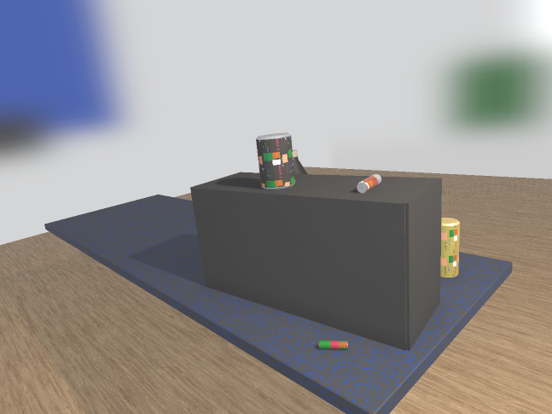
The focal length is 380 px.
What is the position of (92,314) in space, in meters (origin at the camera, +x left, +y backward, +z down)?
(1.182, -2.362, 0.692)

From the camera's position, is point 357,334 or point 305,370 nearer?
point 305,370

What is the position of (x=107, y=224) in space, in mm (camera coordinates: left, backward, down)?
(756, -1652, 80)

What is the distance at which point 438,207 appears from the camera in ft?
2.452

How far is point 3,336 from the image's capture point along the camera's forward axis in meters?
2.186

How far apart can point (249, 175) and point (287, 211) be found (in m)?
0.274

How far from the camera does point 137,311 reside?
2.348 meters

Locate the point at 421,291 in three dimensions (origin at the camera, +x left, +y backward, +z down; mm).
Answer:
(-257, -699, 151)

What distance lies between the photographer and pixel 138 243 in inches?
53.58

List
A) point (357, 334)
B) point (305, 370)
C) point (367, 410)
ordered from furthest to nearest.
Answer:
point (357, 334) > point (305, 370) > point (367, 410)

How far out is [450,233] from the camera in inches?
34.72

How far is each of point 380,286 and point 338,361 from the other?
14.8 centimetres

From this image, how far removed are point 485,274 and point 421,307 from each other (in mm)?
303

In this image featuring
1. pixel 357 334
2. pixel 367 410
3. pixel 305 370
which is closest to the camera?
pixel 367 410

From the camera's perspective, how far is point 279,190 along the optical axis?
2.561 ft

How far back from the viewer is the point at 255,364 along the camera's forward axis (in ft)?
5.864

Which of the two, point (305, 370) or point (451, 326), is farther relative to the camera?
point (451, 326)

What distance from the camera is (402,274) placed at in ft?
2.100

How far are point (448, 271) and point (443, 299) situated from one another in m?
0.101

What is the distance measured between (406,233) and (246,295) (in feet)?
1.381

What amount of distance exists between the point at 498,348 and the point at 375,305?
143.8 centimetres

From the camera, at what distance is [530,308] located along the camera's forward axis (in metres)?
2.063
